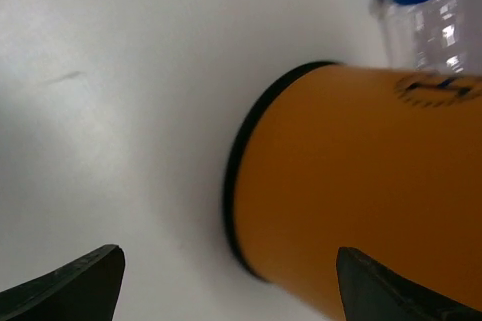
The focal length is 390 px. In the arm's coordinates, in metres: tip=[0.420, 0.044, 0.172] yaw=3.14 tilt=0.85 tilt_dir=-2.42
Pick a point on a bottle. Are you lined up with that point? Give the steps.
Bottle: pixel (422, 12)
Going straight down, the gripper lands at: (85, 173)
Error right in the image ≈ 0.374 m
Error up in the image ≈ 0.122 m
Image right, in the arm's axes = (cos(yaw), sin(yaw)) = (cos(3.14), sin(3.14)) = (-1.000, 0.002)
Image up, in the arm's axes = (-sin(yaw), cos(yaw)) = (-0.002, -1.000)
Move = error right × image right + error up × image up = 0.374 × (-1.000, 0.002) + 0.122 × (-0.002, -1.000) = (-0.374, -0.121) m
Target = tip + move = (0.420, 0.044) + (-0.374, -0.121) = (0.046, -0.077) m
Length of the move = √((-0.374)² + (-0.121)²) = 0.393 m
Lined up (within 0.02 m)? 0.393 ≥ 0.02, so no
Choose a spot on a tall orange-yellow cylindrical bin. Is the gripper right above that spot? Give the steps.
Tall orange-yellow cylindrical bin: pixel (435, 174)
Going straight down, the gripper lands at: (85, 173)
Error right in the image ≈ 0.132 m
Error up in the image ≈ 0.011 m
Image right, in the arm's axes = (cos(yaw), sin(yaw)) = (cos(3.14), sin(3.14)) = (-1.000, 0.002)
Image up, in the arm's axes = (-sin(yaw), cos(yaw)) = (-0.002, -1.000)
Move = error right × image right + error up × image up = 0.132 × (-1.000, 0.002) + 0.011 × (-0.002, -1.000) = (-0.132, -0.011) m
Target = tip + move = (0.420, 0.044) + (-0.132, -0.011) = (0.288, 0.033) m
Length of the move = √((-0.132)² + (-0.011)²) = 0.132 m
Lined up (within 0.02 m)? 0.132 ≥ 0.02, so no
